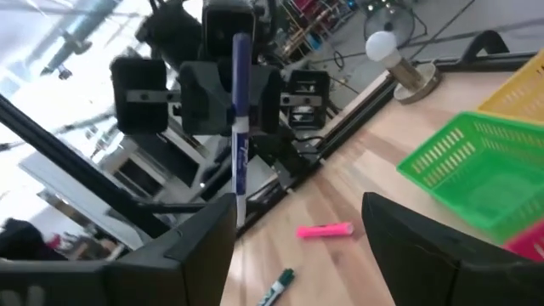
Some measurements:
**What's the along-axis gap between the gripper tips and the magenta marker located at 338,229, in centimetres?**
~26.3 cm.

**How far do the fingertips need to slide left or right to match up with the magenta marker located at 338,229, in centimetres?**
9.1 cm right.

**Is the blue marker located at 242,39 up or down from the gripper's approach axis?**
Up.

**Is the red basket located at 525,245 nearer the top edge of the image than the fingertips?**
No.

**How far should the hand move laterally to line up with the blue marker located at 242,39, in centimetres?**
2.9 cm left.

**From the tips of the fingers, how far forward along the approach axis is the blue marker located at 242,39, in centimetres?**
~8.2 cm.

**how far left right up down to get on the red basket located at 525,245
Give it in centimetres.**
17.9 cm right, 8.0 cm down.

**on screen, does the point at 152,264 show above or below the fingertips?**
Below.

